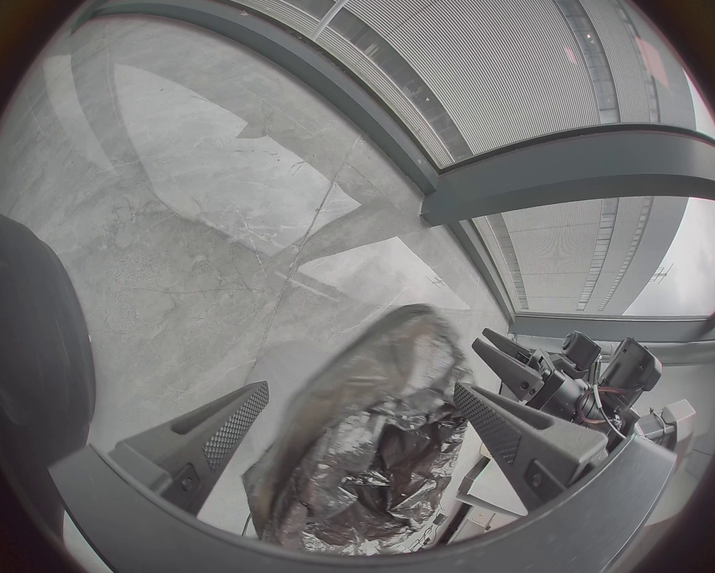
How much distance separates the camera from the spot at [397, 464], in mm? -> Roughly 197 mm from the viewpoint.
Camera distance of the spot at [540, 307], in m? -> 1.075 m from the camera.
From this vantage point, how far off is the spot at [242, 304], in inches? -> I'd say 10.3 in.
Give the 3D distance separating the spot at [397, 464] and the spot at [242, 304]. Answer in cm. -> Around 30.6 cm, point to point.
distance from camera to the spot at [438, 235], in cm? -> Its depth is about 59.8 cm.
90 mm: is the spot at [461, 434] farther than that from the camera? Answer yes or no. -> Yes
